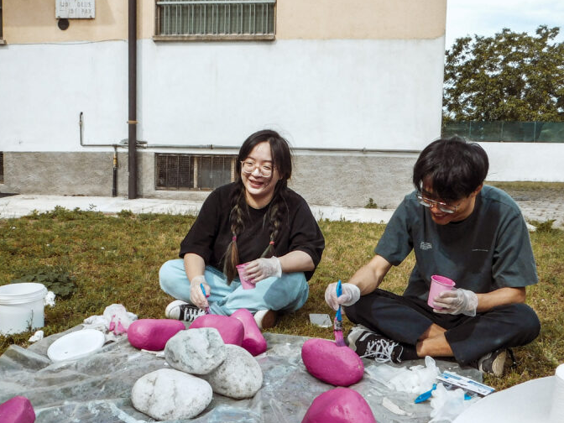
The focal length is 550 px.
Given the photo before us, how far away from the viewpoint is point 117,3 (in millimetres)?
7901

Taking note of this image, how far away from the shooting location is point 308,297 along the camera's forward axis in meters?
3.93

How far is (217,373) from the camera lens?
7.56 feet

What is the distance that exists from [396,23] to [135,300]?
554 cm

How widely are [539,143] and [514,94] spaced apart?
9266 mm

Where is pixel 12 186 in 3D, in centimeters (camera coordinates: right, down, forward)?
(-424, -39, 840)

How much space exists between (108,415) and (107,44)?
6959 mm

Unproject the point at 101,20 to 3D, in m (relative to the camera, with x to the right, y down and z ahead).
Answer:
(-2.66, -2.80, 7.96)

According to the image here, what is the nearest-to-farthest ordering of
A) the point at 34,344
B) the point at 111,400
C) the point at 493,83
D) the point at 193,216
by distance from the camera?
1. the point at 111,400
2. the point at 34,344
3. the point at 193,216
4. the point at 493,83

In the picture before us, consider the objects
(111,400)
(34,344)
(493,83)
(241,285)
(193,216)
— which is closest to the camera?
(111,400)

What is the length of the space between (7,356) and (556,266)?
4.50m

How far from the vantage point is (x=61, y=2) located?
26.0 feet

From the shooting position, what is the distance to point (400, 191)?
784cm

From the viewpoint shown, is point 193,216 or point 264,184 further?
point 193,216

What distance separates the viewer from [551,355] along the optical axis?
9.85 ft

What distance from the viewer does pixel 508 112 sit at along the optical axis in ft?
88.0

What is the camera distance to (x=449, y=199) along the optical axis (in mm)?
2509

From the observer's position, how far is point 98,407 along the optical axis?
2.14m

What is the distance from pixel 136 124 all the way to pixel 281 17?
8.54 feet

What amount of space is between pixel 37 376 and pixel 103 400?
45 cm

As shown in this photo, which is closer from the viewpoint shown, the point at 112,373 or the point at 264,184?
the point at 112,373

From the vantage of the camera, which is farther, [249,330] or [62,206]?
[62,206]

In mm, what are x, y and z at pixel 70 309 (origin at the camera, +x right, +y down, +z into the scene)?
(-1361, 628, 3444)
